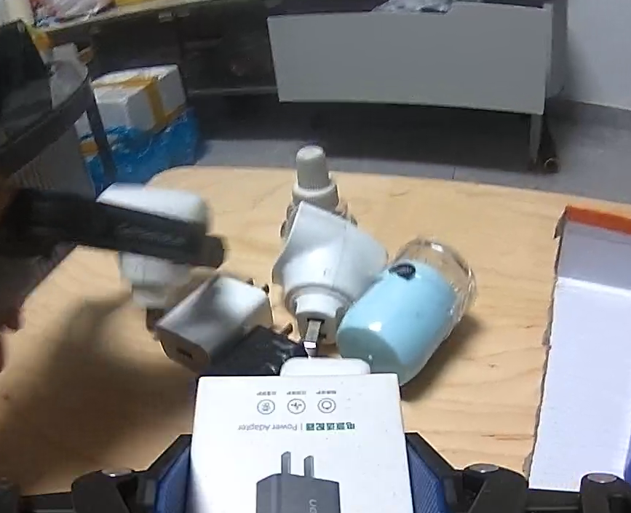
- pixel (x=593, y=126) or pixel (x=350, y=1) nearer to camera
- Pixel (x=350, y=1) sits closer.
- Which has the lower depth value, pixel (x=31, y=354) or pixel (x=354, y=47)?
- Pixel (x=31, y=354) is nearer the lens.
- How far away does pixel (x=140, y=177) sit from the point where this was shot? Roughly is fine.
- 124 cm from the camera.
